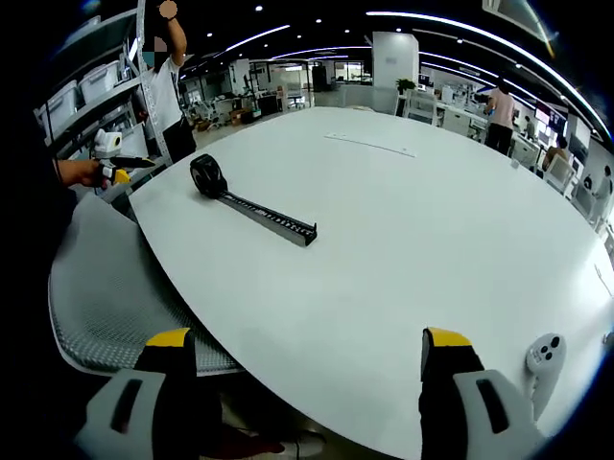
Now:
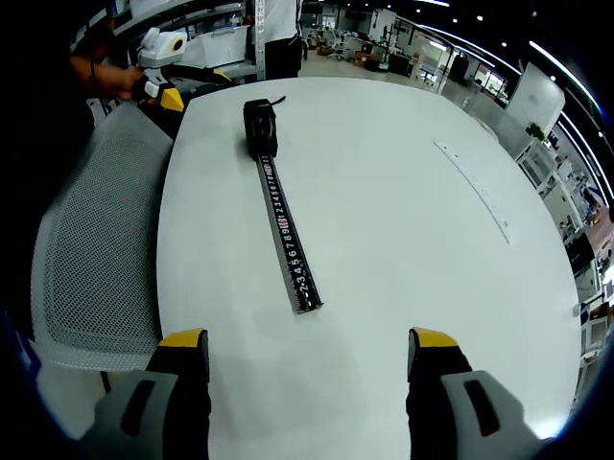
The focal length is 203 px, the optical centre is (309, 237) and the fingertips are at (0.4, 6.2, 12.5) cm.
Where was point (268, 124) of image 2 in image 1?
[215, 167]
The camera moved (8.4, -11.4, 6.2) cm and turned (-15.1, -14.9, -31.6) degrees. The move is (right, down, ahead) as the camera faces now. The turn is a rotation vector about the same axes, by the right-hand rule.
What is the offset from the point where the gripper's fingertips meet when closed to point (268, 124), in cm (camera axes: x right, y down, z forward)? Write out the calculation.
In image 1: (215, 167)
Lens distortion: large, but it mostly cancels out here
Without the rotation = (215, 167) rotated by (15.1, 14.9, 31.6) degrees = (331, 78)
Shift in x = 331 - 268 = 63 px
Pixels from centre = 331 - 309 = 22 px
Depth = (focal length * move right - pixels from centre * move ahead) / shift = (203 * 8.4 - 22 * 6.2) / 63 = (1705.2 - 136.4) / 63 = 1568.8 / 63 = 24.9 cm
Right of the camera ≈ -5.9 cm
Down from the camera ≈ -15.9 cm
From the fingertips = (right, down, depth) - fingertips = (-5.9, -15.9, 24.9) - (0.4, 6.2, 12.5) = (-6.3, -22.1, 12.4) cm
Between the fingers? no
